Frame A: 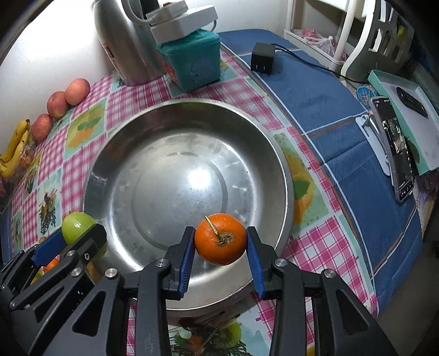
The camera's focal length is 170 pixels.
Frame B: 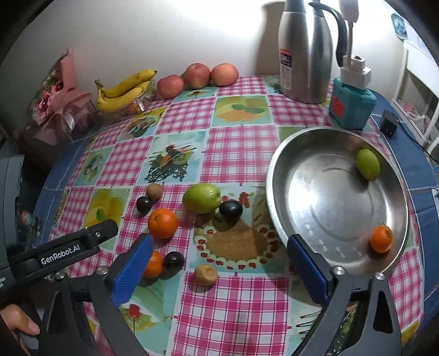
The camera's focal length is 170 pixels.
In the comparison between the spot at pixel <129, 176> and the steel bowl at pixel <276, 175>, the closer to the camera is the steel bowl at pixel <276, 175>.
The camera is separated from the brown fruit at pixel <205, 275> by 16 centimetres.
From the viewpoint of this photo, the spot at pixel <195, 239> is 20 centimetres away.
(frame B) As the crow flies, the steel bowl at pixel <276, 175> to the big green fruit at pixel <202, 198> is 9 centimetres.
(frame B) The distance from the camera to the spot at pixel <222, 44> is 33 centimetres.
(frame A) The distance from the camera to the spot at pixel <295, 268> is 7 centimetres.
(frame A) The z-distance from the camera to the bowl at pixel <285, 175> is 14 centimetres.
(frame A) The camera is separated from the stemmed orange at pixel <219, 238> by 9 centimetres.
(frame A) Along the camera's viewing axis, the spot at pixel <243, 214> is 17 centimetres out.
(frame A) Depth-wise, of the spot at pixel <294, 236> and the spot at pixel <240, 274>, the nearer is the spot at pixel <240, 274>.
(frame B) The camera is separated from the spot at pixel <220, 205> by 20 centimetres.
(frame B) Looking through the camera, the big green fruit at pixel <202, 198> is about 19 centimetres away.
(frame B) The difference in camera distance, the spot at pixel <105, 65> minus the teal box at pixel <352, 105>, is 16 centimetres.
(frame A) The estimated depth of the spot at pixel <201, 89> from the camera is 23 centimetres.
